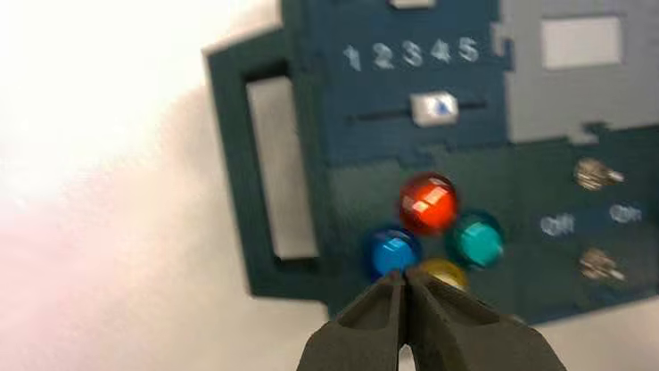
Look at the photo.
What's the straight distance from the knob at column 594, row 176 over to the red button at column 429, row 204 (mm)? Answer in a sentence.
The 3D distance between the knob at column 594, row 176 and the red button at column 429, row 204 comes to 106 mm.
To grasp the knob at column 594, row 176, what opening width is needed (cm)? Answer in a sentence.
The span of the knob at column 594, row 176 from edge to edge is 1.7 cm.
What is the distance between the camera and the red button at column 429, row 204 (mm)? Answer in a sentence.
The depth of the red button at column 429, row 204 is 193 mm.
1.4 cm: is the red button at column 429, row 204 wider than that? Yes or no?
Yes.
